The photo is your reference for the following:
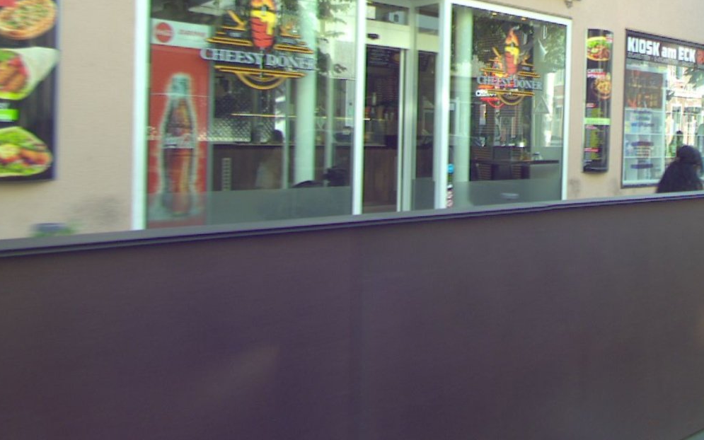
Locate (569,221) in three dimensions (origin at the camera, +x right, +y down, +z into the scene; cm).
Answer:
(301, 3, 944)

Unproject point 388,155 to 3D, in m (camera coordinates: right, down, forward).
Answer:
(0.58, -0.95, 10.70)

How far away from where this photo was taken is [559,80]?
933 centimetres

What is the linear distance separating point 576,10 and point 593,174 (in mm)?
2232

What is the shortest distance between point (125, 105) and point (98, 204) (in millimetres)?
814

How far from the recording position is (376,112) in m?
10.7

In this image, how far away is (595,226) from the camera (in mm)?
9393

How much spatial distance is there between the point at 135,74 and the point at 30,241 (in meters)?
1.49

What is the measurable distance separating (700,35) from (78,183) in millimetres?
9761

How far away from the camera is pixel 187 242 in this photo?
6489 millimetres

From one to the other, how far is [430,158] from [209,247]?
6.39 m

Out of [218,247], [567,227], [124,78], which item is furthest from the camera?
[567,227]

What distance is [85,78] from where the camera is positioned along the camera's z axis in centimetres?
583

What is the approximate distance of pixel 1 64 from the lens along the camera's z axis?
538 cm

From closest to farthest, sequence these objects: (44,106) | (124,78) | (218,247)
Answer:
(44,106) < (124,78) < (218,247)

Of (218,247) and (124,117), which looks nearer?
(124,117)

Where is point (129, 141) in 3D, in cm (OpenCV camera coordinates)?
(-184, -64, 610)

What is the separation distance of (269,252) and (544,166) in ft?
15.1

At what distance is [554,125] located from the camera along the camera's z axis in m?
9.46

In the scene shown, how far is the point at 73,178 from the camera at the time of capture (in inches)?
232

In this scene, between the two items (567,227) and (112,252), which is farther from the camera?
(567,227)

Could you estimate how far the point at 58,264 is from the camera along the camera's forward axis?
589 cm

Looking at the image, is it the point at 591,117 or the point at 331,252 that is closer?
the point at 331,252
